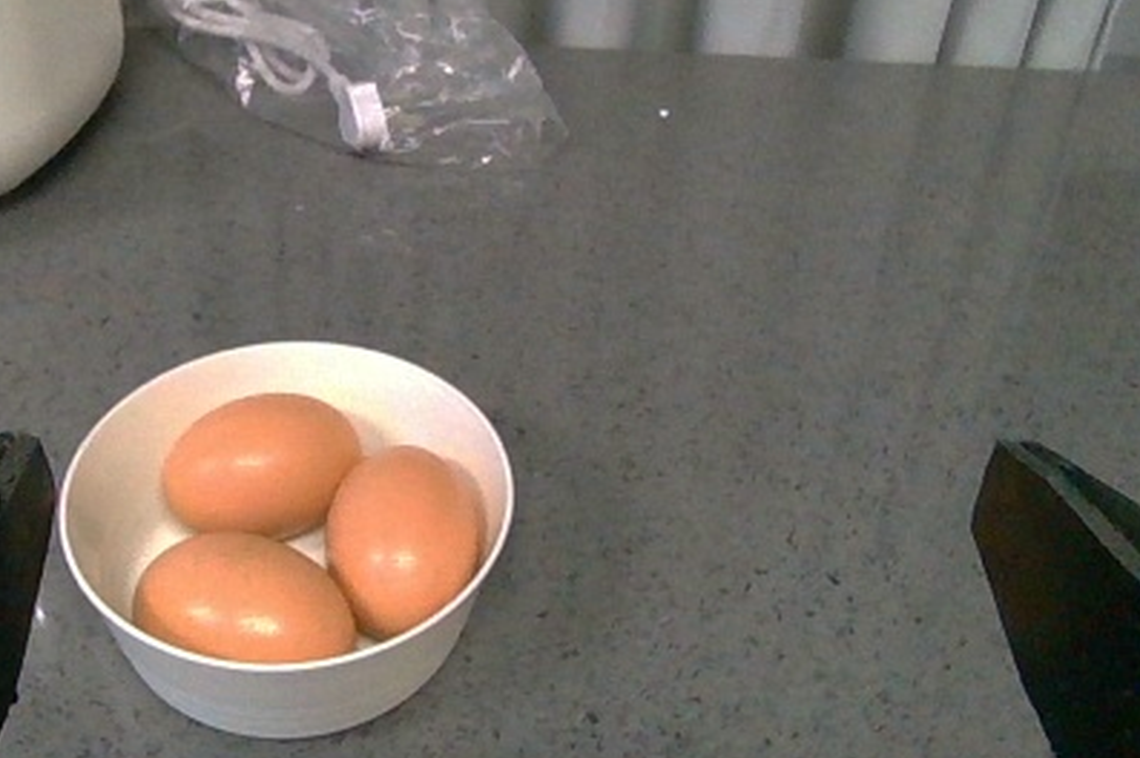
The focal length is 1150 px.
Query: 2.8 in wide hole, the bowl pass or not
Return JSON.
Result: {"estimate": false}
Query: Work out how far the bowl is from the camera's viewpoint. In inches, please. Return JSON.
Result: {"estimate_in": 12.7}
